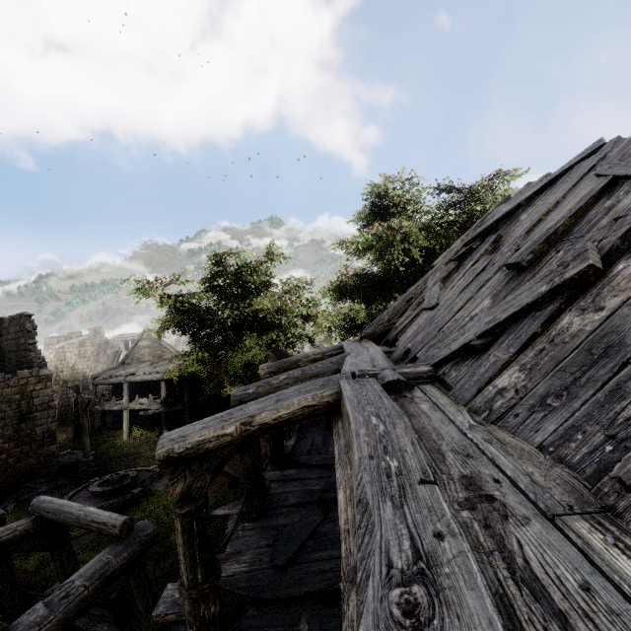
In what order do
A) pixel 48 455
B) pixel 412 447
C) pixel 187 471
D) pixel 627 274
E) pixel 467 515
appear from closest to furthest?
1. pixel 467 515
2. pixel 412 447
3. pixel 627 274
4. pixel 187 471
5. pixel 48 455

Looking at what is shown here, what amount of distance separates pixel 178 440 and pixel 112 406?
27.6 m

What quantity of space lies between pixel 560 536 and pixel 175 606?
5.69 metres

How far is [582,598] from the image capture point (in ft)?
3.03

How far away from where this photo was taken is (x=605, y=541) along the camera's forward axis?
3.65ft

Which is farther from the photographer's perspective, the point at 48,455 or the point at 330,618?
the point at 48,455

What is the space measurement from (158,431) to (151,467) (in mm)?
9214

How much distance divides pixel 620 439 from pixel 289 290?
17.7 metres

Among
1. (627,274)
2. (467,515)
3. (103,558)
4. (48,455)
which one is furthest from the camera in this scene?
(48,455)

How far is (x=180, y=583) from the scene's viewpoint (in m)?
3.96

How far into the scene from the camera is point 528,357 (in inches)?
93.7

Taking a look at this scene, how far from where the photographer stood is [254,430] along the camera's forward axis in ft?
12.2

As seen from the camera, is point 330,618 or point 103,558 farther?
point 103,558

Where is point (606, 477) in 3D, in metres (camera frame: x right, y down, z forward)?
(1.24, 0.69, 1.34)

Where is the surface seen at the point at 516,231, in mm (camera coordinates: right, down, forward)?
(3222, -1354, 5066)

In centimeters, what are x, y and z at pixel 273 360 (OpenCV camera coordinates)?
(-110, 118, 831)

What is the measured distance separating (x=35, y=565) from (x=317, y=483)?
10921 millimetres

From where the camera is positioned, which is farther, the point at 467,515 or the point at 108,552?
the point at 108,552

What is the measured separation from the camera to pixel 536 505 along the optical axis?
4.39 feet

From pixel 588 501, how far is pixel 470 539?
0.57 m

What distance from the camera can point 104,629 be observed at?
279 inches

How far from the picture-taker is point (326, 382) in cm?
373

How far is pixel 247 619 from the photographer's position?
165 inches
